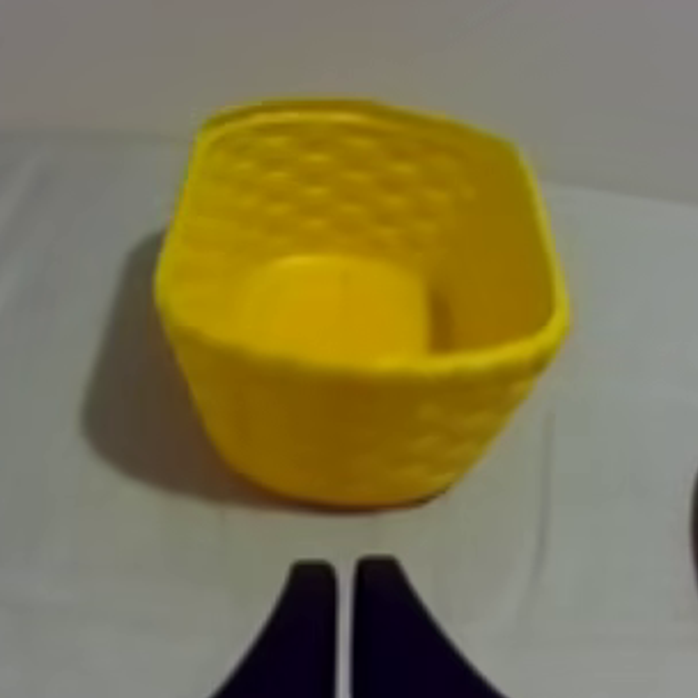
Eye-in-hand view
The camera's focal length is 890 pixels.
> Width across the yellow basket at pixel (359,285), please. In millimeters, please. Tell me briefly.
The true width of the yellow basket at pixel (359,285) is 185 millimeters.
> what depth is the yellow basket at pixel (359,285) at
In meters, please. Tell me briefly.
The distance from the camera to the yellow basket at pixel (359,285) is 0.57 meters.
